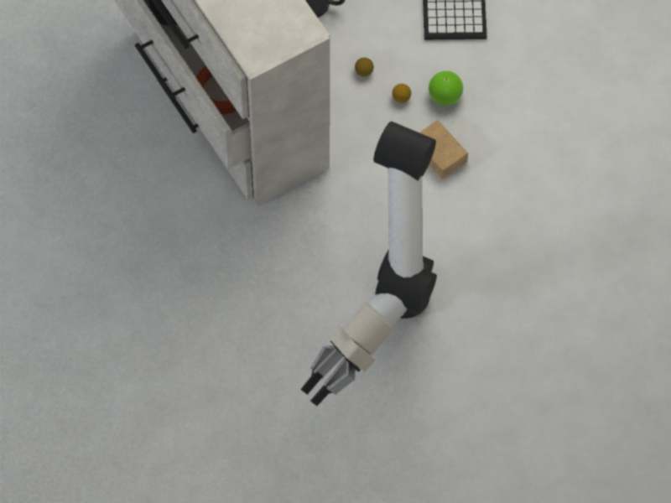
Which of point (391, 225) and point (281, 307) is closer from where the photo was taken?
point (391, 225)

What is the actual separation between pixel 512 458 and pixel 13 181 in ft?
3.797

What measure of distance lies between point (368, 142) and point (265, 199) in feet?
0.819

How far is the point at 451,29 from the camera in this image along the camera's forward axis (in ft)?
17.737

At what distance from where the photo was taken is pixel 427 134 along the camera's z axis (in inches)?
207.49

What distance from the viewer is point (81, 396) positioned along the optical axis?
16.575ft

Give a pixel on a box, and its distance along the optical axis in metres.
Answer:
[444, 150], 5.254 metres

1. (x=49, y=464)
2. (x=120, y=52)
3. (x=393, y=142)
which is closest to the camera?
(x=393, y=142)

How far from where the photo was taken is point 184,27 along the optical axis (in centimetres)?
500.0

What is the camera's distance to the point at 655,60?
539.4cm

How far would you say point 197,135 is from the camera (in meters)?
5.312

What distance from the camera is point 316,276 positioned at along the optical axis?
5169 millimetres

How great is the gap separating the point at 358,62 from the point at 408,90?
0.396 feet

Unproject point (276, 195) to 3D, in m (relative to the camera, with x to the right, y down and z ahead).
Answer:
(-0.119, -0.112, 5.248)

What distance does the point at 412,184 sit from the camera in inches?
178.80

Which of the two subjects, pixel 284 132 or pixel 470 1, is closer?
pixel 284 132

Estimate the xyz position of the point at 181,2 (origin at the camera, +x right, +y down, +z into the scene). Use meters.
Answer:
(-0.290, -0.469, 4.923)

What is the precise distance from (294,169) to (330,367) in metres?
0.657
